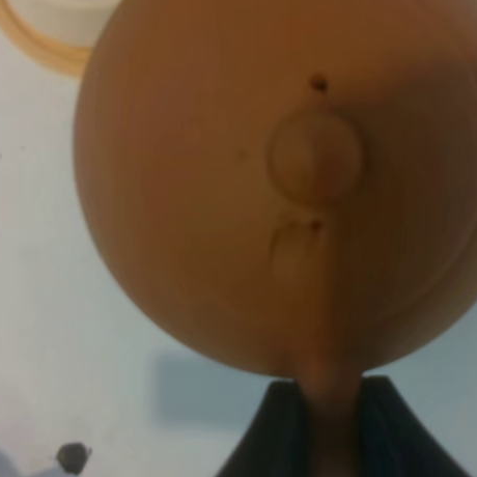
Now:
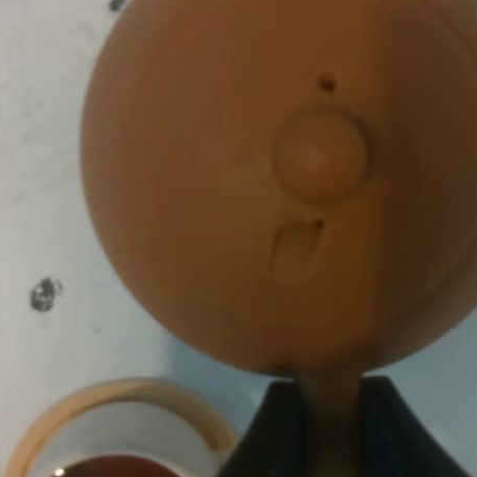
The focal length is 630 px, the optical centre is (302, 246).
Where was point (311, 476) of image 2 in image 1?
on the gripper
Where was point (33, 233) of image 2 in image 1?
out of view
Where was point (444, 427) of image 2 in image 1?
hidden
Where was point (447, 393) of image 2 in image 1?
[223, 433]
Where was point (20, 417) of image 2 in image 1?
out of view
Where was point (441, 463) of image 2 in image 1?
on the gripper
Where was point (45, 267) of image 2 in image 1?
out of view
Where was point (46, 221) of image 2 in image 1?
out of view
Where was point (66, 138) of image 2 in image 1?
out of view
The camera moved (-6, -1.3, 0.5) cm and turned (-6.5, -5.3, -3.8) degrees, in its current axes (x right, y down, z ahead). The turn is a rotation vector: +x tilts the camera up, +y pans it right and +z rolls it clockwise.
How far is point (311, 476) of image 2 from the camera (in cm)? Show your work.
Same point in image 1: it moves with the camera, so can't triangulate
Depth: about 11.0 cm
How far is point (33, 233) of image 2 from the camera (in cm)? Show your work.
Same point in image 1: out of view, so can't triangulate
Depth: about 19.0 cm
